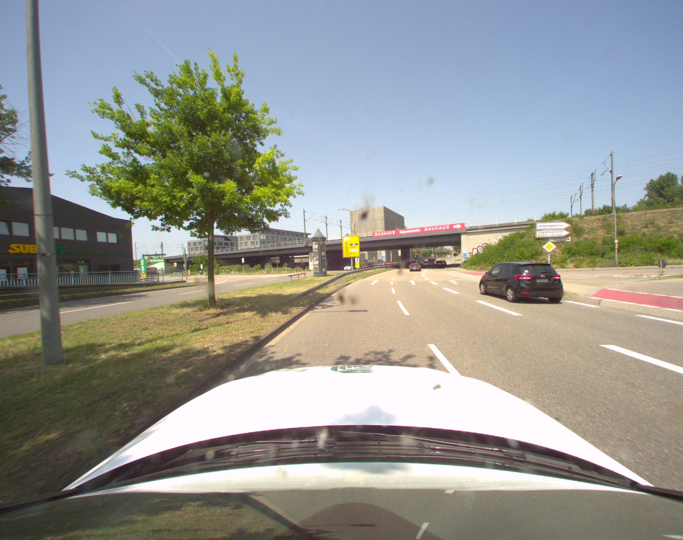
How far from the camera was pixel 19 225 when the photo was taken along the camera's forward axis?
20801 mm

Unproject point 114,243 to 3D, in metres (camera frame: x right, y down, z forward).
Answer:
(-24.32, -2.76, 28.75)

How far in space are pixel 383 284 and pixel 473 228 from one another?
31.8 m

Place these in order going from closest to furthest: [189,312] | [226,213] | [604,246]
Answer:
[226,213]
[189,312]
[604,246]

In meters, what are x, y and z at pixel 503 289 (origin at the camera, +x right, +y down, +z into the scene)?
(6.75, 0.79, 10.69)

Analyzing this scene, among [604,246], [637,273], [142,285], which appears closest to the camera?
[142,285]

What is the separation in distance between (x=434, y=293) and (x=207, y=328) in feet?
34.5

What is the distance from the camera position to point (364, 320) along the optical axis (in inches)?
286

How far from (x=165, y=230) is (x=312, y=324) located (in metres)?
5.59

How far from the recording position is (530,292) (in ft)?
29.1

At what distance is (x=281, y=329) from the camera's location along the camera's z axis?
6.24m

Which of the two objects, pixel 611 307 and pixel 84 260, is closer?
pixel 611 307

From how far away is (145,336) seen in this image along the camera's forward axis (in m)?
5.63

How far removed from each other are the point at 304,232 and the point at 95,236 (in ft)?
135

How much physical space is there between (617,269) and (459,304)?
2575 centimetres

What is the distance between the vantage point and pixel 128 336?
565 centimetres

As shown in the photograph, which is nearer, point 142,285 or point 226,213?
point 226,213

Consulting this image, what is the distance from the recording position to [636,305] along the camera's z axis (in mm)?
8762

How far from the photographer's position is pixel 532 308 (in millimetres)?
8487

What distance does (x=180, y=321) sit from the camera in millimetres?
7136

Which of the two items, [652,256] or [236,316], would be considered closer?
[236,316]

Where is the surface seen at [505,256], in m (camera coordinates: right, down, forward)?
(22.50, -1.83, 35.12)

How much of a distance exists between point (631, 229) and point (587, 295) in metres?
31.3
